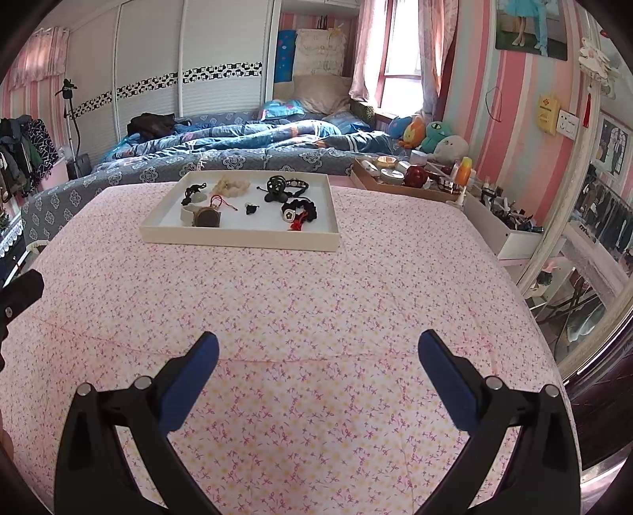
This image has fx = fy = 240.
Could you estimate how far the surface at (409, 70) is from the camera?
1448 mm.
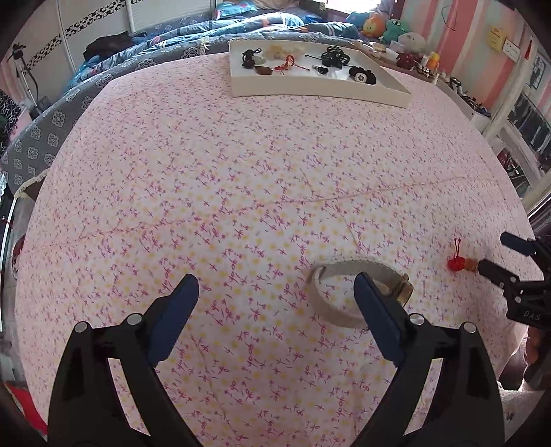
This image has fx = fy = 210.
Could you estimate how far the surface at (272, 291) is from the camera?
153 mm.
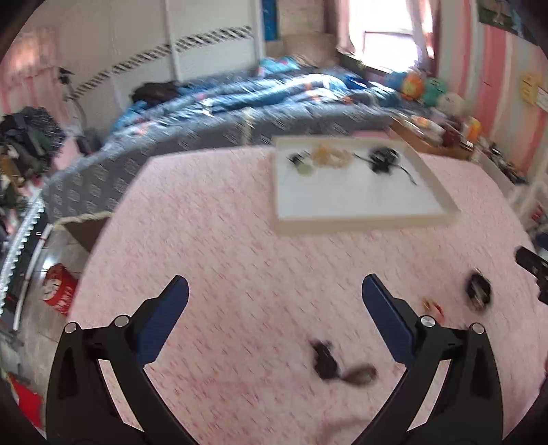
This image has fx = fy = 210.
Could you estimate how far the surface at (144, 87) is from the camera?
1601 mm.
